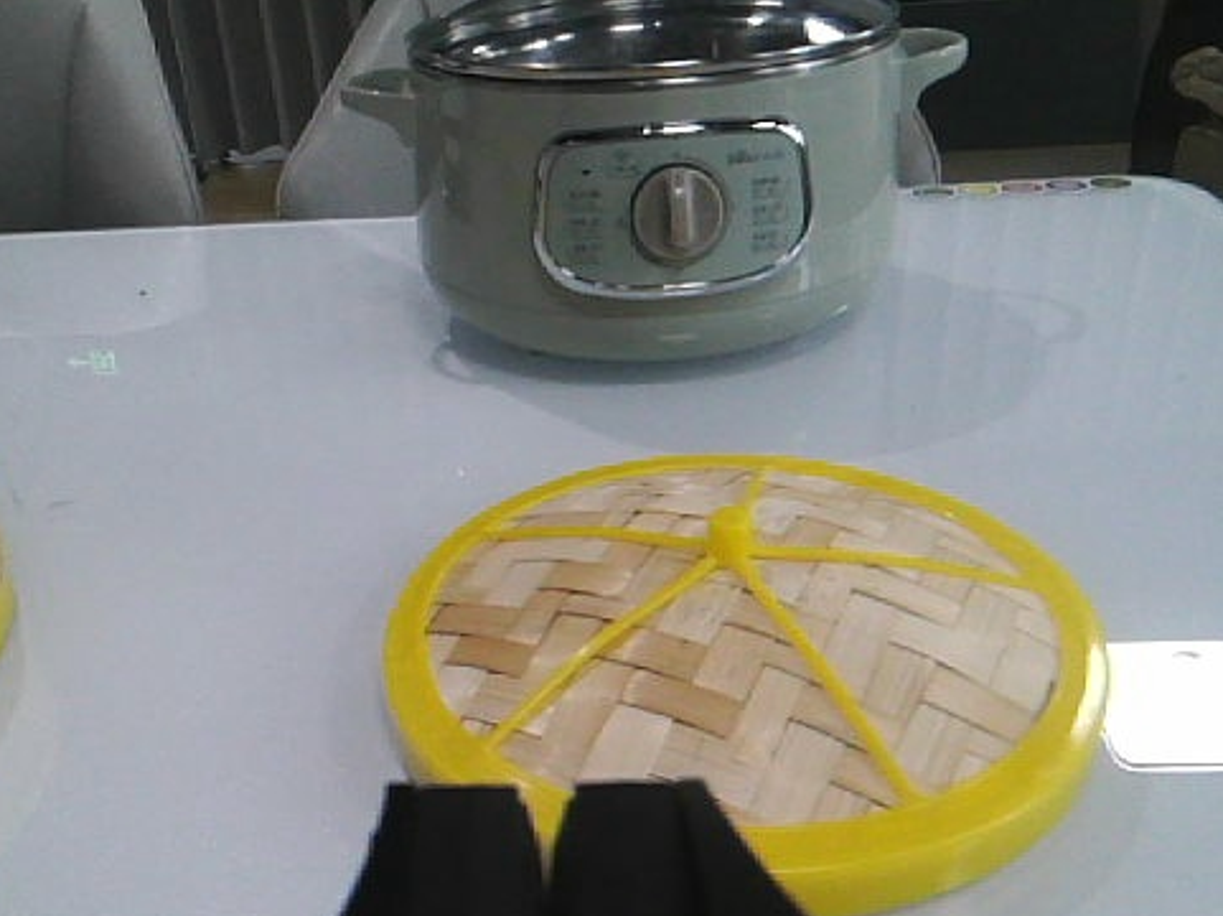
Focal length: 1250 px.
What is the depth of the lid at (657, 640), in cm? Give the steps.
True size ≈ 21.1 cm
Edge pixels: (419, 572), (1086, 764)
Size in the image = √((1086 - 419)² + (764 - 572)²) = 694 px
Distance from the camera = focal length · true size / size in the image = 1250 · 21.1 / 694 = 38.0 cm
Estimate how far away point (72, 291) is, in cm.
76.7
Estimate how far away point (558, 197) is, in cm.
54.0
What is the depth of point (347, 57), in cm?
95.7
